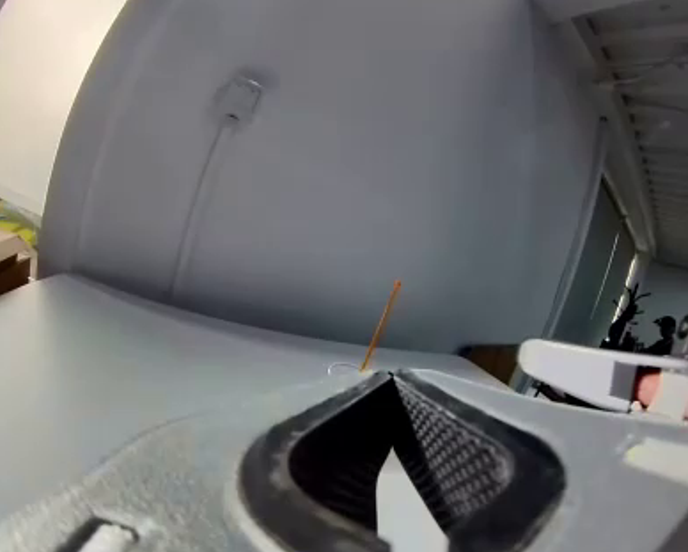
(1) Estimate how far from the lens the spot at [158, 279] is. Give it in cm.
Solution: 61.5 cm
(2) Of the two, the spot at [451, 192] and the spot at [476, 254], which is closest to the camera?
Solution: the spot at [451, 192]
(3) Find the distance between the spot at [236, 373] and the camera. Give it in cm.
Solution: 46.8 cm
(4) Compute the depth of the spot at [568, 332] in camera coordinates. Give it in cm.
Solution: 206.9 cm
(5) Estimate the distance between the camera and the spot at [571, 39]. Give it in cm.
Solution: 74.9 cm
(6) what is distance of the spot at [355, 189] to the camera
Give it in cm.
Solution: 71.7 cm
(7) The spot at [236, 373] is how far from the spot at [451, 192]? Give it in cm.
Solution: 80.5 cm
